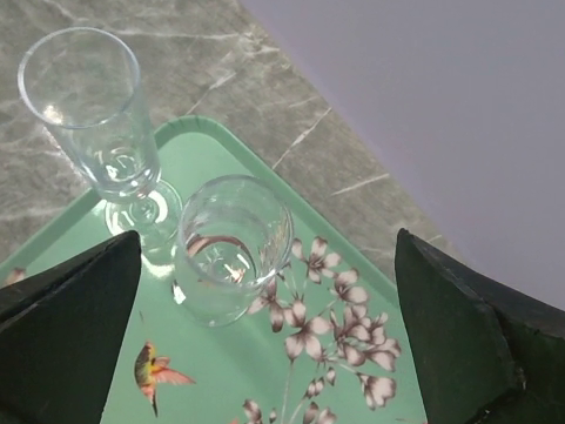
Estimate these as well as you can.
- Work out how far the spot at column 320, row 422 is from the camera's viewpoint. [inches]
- That's 16.1in.
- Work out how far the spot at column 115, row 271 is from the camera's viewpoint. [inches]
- It's roughly 5.0in from the lens.
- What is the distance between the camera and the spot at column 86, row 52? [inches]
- It's about 7.8in away.
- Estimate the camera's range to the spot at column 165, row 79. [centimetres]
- Roughly 45.7cm from the viewpoint.
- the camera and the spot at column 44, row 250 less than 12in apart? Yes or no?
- no
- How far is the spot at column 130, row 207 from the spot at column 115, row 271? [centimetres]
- Estimated: 30.6cm.
